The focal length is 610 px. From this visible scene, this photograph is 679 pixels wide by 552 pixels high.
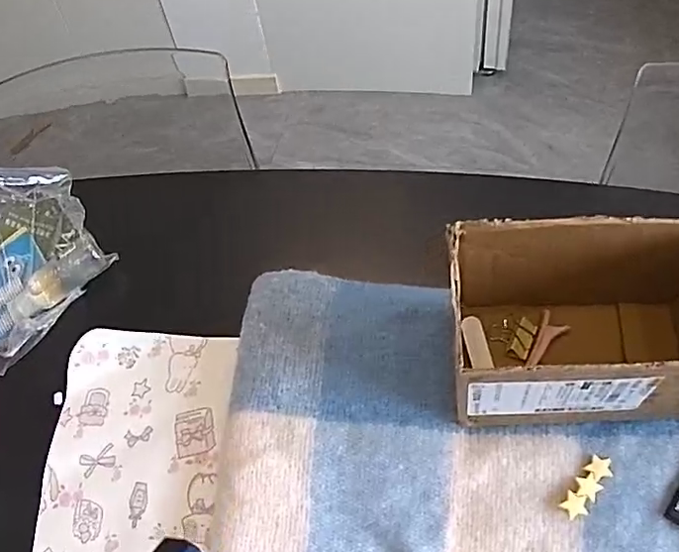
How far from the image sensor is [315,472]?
1.460ft

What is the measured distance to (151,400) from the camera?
21.07 inches

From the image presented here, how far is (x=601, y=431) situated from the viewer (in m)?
0.432

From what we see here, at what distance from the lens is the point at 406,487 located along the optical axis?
42.9cm

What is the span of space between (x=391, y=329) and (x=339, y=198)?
0.594 ft

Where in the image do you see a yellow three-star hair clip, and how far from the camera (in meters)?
[581,485], 0.401 meters

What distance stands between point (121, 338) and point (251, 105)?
4.661ft

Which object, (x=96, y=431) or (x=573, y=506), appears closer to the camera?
(x=573, y=506)

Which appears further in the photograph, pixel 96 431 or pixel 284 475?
pixel 96 431

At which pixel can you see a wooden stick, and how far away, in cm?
[477,343], 47.2 cm

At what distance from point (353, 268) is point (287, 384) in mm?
144

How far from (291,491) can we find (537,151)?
4.556 feet

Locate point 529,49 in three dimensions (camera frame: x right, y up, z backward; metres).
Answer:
(0.589, 0.769, -1.853)

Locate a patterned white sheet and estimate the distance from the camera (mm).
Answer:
(122, 462), 506 mm

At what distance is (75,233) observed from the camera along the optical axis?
2.026ft

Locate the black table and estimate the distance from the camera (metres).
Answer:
(351, 206), 0.619 metres

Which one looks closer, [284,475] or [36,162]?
[284,475]

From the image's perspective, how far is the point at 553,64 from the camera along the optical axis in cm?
179.5

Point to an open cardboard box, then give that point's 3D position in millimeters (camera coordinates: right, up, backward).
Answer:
(600, 391), at (170, -74, -367)

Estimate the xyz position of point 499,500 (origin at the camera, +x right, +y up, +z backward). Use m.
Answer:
(0.115, -0.165, -0.413)

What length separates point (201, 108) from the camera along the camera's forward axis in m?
1.857

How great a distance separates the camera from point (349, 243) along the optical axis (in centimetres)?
59.4
